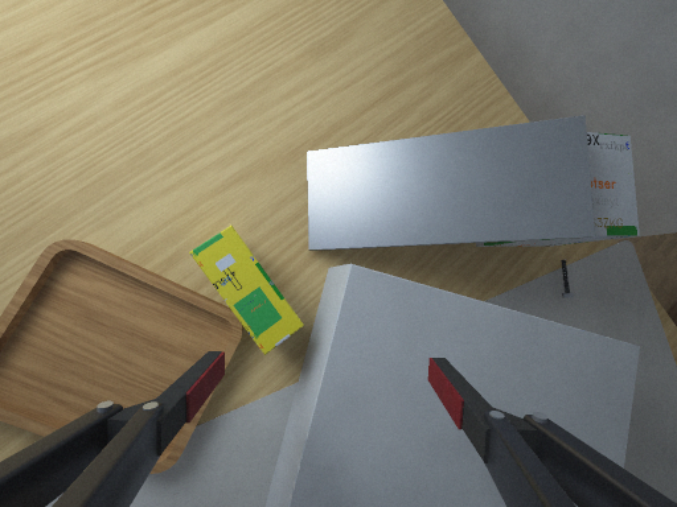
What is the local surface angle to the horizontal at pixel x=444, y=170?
27 degrees
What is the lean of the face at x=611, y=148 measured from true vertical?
90 degrees
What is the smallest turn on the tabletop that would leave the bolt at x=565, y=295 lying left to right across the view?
85 degrees
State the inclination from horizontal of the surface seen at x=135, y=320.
0 degrees
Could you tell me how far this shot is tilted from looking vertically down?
13 degrees
